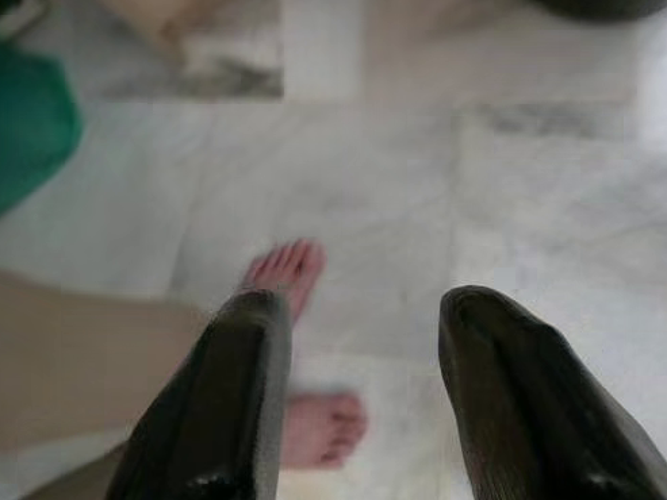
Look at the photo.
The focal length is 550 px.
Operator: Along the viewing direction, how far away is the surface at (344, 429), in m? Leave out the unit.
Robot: 0.643
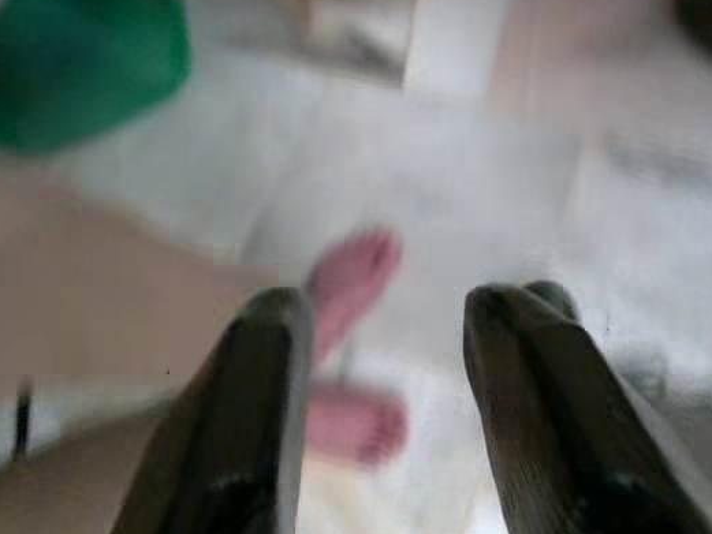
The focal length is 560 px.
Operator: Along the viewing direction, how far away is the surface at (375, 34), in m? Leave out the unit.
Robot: 0.732
